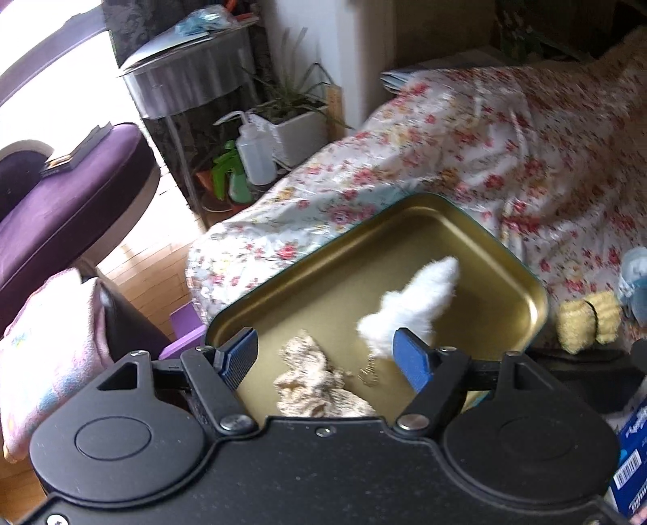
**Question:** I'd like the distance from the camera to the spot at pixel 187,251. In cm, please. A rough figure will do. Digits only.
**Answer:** 88

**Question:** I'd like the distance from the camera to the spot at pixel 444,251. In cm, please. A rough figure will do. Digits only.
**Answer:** 32

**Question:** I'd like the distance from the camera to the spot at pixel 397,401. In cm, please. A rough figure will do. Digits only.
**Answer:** 24

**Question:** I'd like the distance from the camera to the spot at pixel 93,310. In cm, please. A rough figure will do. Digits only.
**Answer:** 37

